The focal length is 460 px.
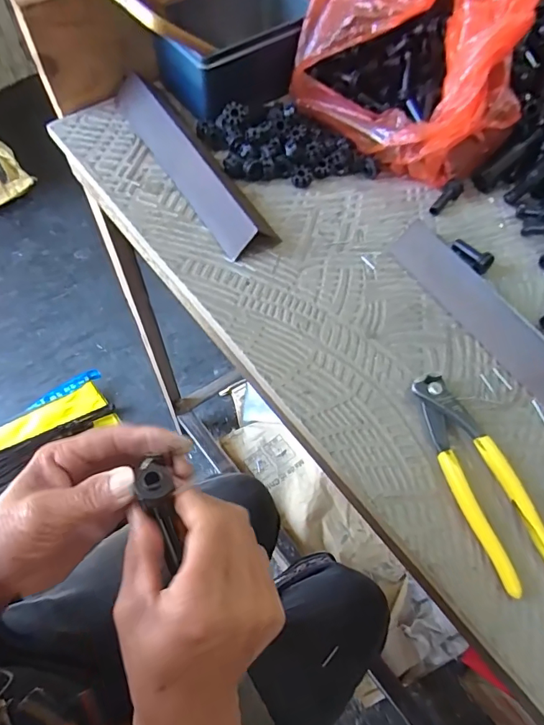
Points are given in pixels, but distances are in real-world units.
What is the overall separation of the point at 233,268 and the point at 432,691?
995mm

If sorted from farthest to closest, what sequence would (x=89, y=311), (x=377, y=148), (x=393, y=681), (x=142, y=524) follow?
(x=89, y=311), (x=393, y=681), (x=377, y=148), (x=142, y=524)

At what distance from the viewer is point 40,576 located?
0.792 feet

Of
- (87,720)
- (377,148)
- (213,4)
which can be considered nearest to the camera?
(87,720)

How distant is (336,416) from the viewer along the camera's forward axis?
35.2cm

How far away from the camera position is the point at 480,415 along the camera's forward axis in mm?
360

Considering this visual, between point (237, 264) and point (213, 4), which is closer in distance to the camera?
point (237, 264)

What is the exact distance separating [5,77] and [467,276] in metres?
2.20

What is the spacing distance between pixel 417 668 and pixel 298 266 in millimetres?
903

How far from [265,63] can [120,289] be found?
100.0cm

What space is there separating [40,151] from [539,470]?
5.743 ft

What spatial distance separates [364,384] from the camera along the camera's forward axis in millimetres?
369

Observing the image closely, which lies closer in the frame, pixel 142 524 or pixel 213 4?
pixel 142 524

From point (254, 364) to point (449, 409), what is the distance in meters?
0.15

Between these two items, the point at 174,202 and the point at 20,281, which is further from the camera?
the point at 20,281

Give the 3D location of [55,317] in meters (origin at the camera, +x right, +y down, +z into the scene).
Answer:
(-0.634, -0.117, 1.400)

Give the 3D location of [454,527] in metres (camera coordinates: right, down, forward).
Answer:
(0.128, 0.117, 0.309)

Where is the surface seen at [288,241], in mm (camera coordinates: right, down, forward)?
(15, -104, 445)

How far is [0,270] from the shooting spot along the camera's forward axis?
1.51m

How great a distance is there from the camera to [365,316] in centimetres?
40.6

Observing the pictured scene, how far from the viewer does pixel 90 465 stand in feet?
0.82

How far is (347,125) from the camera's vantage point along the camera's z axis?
0.50 metres

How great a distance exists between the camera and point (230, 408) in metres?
1.25
